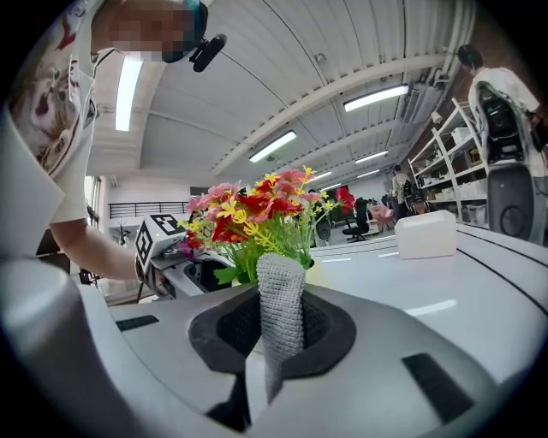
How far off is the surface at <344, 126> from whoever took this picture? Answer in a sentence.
From where the picture was taken, the surface at <344, 126> is about 105.1 in away.
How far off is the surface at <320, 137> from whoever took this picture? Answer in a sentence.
From where the picture was taken, the surface at <320, 137> is about 121.2 in away.
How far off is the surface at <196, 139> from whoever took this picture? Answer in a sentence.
From where the picture was taken, the surface at <196, 139> is about 85.8 in away.
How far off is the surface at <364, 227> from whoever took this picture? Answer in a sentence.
From where the picture was taken, the surface at <364, 227> is about 100.7 in away.
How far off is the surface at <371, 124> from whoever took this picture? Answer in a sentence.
From where the picture was taken, the surface at <371, 124> is about 101.6 in away.
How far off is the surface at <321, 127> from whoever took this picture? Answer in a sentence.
From where the picture was taken, the surface at <321, 127> is about 105.8 in away.
